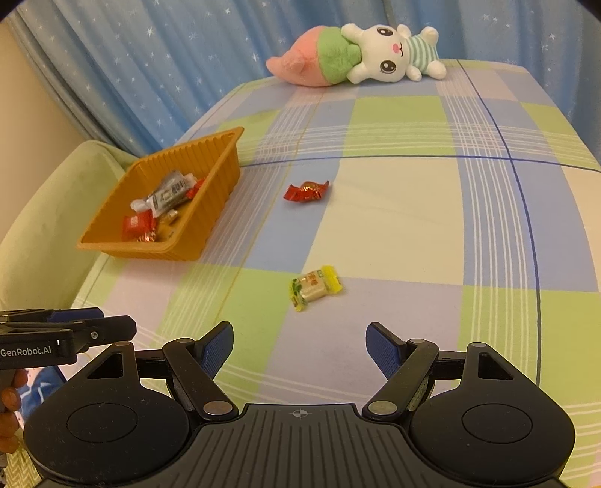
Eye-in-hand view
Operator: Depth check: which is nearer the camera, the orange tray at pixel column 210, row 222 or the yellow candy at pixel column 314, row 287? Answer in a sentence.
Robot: That would be the yellow candy.
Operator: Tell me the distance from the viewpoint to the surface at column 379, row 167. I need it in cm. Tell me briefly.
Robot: 31.5 centimetres.
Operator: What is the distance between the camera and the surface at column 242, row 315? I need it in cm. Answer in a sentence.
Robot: It's 26.3 centimetres away.
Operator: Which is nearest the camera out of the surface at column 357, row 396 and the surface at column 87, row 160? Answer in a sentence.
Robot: Pretty sure it's the surface at column 357, row 396.
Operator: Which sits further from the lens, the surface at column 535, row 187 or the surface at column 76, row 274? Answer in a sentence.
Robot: The surface at column 76, row 274 is more distant.
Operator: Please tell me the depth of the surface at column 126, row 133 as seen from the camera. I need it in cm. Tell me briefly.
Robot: About 107.7 centimetres.
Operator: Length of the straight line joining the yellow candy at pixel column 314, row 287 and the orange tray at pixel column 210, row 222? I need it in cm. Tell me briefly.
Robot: Roughly 17.4 centimetres in a straight line.
